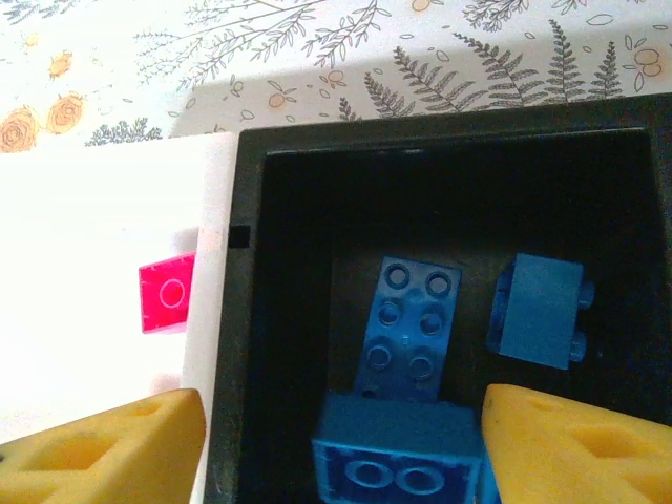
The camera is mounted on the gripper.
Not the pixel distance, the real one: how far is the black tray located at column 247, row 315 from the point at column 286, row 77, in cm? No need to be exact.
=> 16
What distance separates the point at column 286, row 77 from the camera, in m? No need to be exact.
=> 0.22
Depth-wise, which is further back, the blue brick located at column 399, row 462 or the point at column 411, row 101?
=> point at column 411, row 101
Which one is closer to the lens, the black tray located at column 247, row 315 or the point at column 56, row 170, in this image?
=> black tray located at column 247, row 315
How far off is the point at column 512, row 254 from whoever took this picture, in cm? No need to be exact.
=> 17
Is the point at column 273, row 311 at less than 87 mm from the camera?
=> No.
